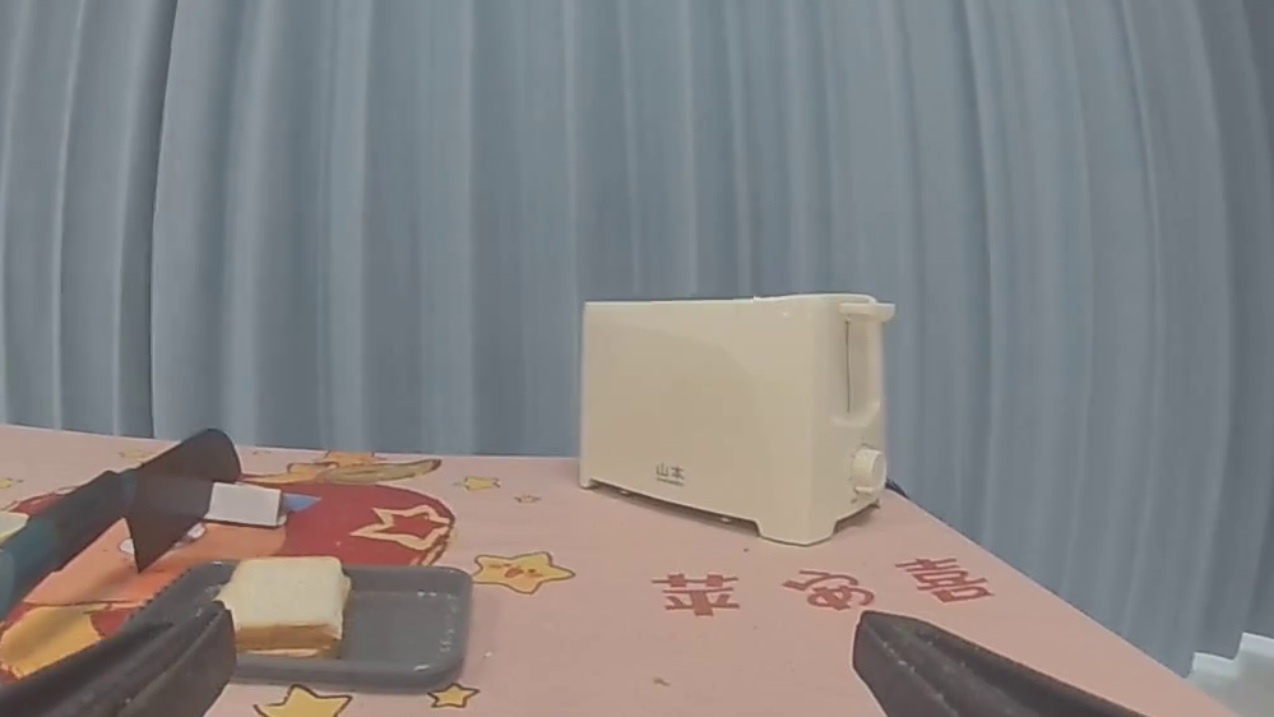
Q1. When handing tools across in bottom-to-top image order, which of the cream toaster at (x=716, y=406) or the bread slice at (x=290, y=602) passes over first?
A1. The bread slice

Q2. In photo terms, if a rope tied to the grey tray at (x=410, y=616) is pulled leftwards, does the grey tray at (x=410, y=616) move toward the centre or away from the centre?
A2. Away from the centre

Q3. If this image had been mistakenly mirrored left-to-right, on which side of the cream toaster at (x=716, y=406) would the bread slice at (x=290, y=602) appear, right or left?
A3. Right

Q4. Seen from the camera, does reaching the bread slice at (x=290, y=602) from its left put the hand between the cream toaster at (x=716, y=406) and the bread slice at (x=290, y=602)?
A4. No

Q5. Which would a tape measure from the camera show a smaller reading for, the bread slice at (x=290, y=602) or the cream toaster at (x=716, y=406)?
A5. The bread slice

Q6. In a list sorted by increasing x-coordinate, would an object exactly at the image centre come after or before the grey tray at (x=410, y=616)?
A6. After

